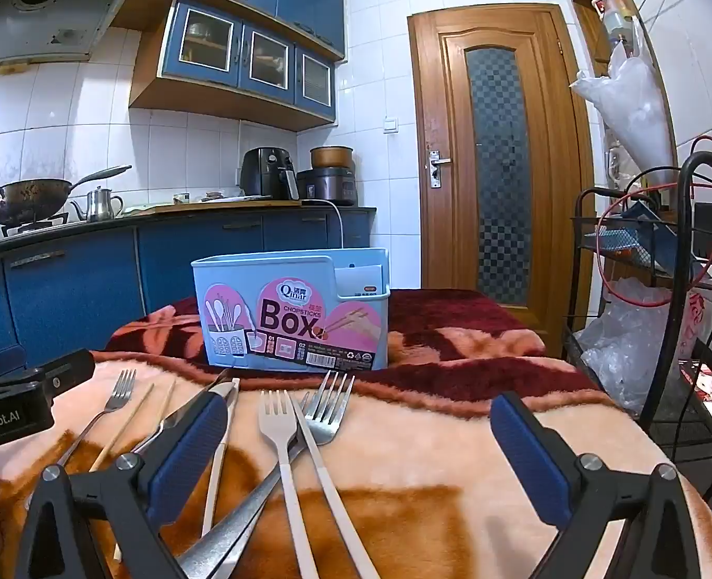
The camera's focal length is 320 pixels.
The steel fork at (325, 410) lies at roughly 21.6 centimetres from the camera.
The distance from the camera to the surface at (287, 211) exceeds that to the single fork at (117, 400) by 94.5 centimetres.
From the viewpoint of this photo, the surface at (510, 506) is 11.8 centimetres away.
